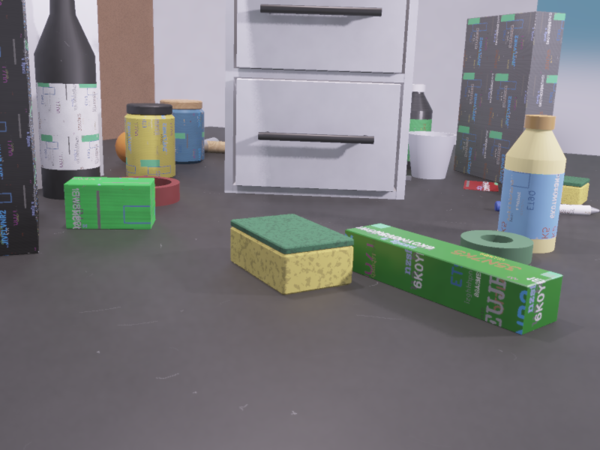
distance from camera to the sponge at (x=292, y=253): 51 centimetres
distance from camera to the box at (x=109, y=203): 70 centimetres
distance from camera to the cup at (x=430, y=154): 109 centimetres
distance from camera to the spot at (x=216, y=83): 375 centimetres
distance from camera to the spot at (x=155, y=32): 346 centimetres
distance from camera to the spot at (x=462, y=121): 119 centimetres
